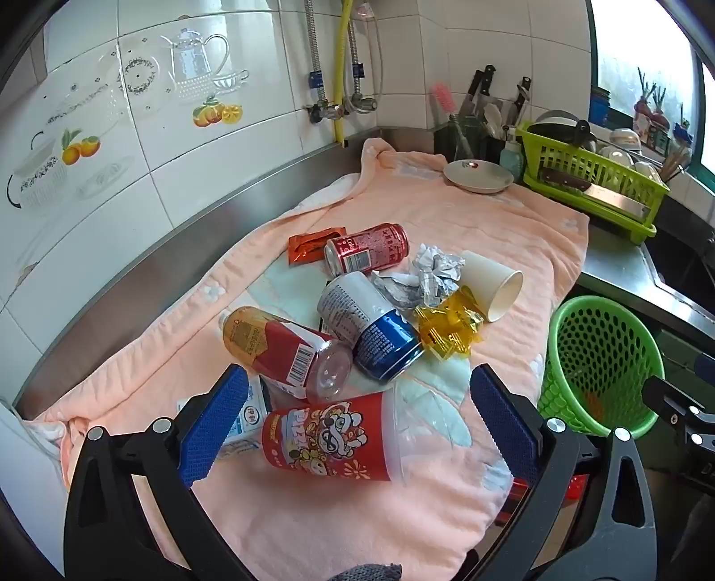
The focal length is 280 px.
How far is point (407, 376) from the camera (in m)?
0.283
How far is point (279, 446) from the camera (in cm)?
18.6
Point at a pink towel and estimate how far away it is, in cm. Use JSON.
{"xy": [535, 237], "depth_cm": 43.1}
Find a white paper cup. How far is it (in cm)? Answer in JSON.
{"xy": [495, 285], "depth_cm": 28.8}
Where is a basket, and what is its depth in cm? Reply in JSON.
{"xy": [544, 152], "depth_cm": 45.2}
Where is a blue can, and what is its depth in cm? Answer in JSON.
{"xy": [353, 309], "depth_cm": 25.8}
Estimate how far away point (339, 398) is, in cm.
27.2
